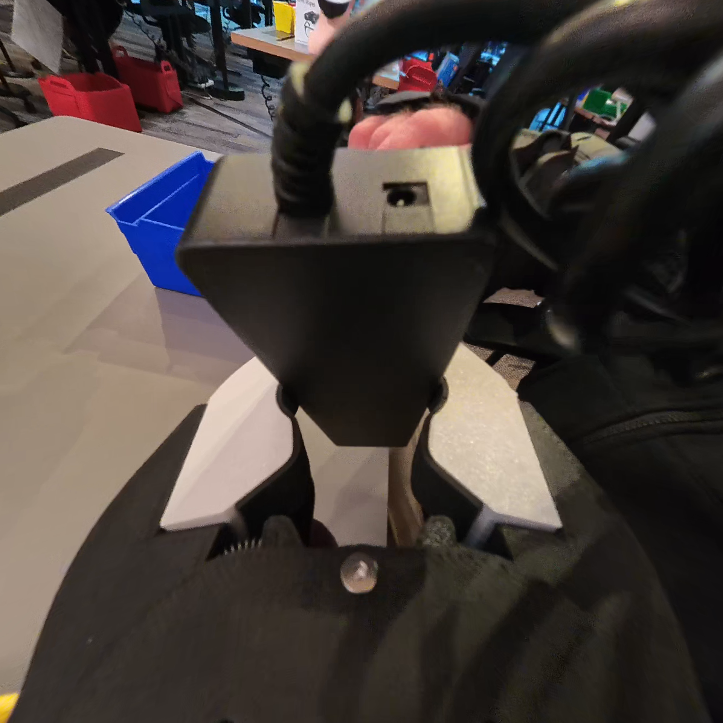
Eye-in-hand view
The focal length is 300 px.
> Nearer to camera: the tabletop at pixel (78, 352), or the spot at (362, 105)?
the tabletop at pixel (78, 352)
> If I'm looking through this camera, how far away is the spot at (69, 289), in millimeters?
approx. 370 millimeters
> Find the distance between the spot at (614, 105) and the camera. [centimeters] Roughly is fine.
approx. 253 centimeters
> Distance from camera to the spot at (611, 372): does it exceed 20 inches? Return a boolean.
false
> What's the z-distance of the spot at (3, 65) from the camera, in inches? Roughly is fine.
approx. 98 inches
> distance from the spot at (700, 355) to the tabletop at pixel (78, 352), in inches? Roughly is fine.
approx. 21 inches
